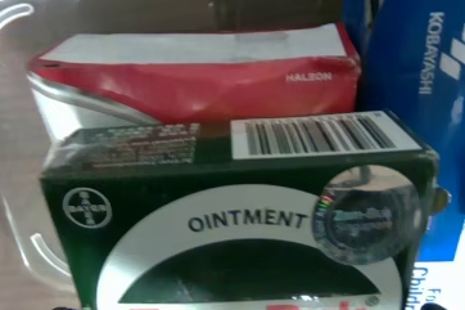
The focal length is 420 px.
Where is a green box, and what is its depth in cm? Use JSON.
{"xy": [240, 224], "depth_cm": 6.8}
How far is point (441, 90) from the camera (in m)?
0.092
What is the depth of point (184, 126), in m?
0.082
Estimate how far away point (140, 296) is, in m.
0.073
